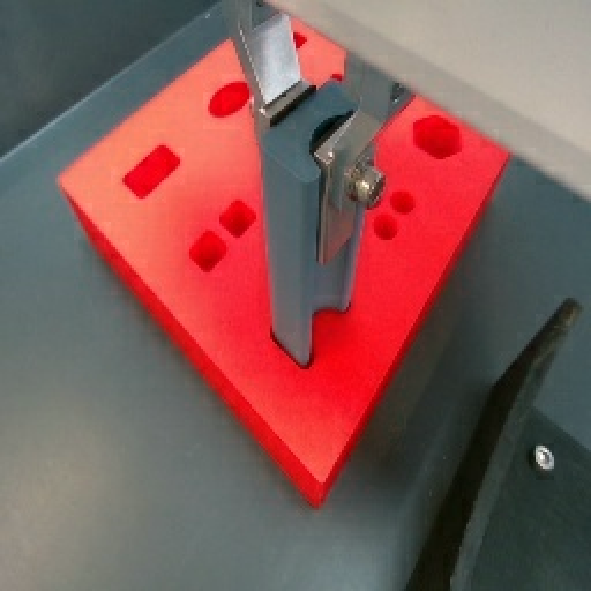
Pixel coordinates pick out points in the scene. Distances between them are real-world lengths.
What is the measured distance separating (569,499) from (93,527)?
0.255 metres

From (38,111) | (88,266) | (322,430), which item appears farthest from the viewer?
(38,111)

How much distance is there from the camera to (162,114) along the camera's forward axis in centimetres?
26.5

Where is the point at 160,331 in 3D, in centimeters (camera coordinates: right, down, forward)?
(-8.7, 1.8, 24.5)

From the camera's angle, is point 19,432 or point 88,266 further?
point 88,266

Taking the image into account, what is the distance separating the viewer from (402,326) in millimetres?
186

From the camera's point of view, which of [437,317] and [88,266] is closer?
[437,317]

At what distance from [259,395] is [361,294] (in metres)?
0.068

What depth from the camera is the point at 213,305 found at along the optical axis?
0.194 meters

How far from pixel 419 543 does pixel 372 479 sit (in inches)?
1.28

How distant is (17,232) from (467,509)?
0.340 metres

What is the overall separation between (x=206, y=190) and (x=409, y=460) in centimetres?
17.4

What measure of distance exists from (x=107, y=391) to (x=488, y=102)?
0.766 ft

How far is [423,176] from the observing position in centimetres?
23.1

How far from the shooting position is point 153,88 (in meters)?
0.363

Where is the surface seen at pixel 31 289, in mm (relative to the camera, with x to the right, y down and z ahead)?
(-189, -3, 261)

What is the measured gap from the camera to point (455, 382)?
224 millimetres

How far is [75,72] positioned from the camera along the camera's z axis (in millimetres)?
344

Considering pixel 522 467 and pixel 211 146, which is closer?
pixel 522 467

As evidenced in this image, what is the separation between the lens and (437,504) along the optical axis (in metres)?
0.196

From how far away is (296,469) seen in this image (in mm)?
174

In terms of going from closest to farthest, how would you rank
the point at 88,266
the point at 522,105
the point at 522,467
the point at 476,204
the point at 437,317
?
the point at 522,105 → the point at 522,467 → the point at 476,204 → the point at 437,317 → the point at 88,266

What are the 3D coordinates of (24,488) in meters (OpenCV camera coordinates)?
(-0.151, 0.083, 0.203)
